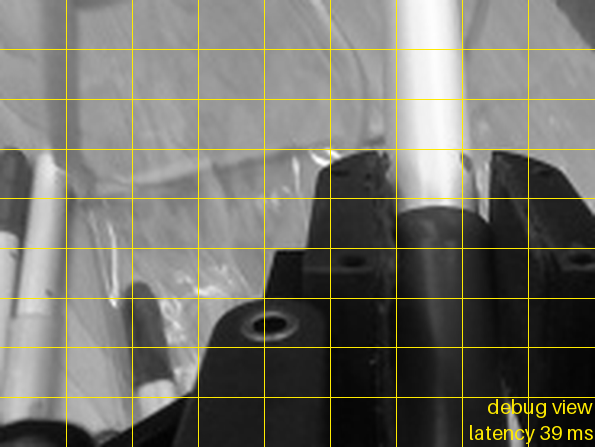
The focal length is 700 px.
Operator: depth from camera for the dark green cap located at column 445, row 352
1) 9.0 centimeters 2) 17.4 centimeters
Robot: 1) 9.0 centimeters
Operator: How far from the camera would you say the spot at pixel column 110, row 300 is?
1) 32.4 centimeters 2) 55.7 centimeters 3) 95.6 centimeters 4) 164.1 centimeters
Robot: 1) 32.4 centimeters
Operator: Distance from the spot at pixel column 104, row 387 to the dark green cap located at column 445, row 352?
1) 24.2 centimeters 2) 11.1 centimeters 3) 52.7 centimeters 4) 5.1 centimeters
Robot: 1) 24.2 centimeters
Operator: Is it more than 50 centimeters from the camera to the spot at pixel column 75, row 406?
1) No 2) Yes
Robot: 1) No
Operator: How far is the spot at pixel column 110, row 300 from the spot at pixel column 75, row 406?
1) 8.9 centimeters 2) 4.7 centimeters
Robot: 2) 4.7 centimeters
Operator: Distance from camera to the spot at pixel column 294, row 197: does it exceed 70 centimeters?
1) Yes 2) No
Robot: 2) No
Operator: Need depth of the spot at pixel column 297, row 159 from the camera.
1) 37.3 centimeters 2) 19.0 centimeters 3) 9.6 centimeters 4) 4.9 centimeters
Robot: 1) 37.3 centimeters
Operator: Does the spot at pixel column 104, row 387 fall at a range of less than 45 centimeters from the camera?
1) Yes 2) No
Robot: 1) Yes
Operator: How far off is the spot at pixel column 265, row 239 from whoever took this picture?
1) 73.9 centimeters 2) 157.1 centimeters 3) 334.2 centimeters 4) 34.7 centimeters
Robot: 4) 34.7 centimeters
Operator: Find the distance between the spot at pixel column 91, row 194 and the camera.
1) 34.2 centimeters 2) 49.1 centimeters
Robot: 1) 34.2 centimeters
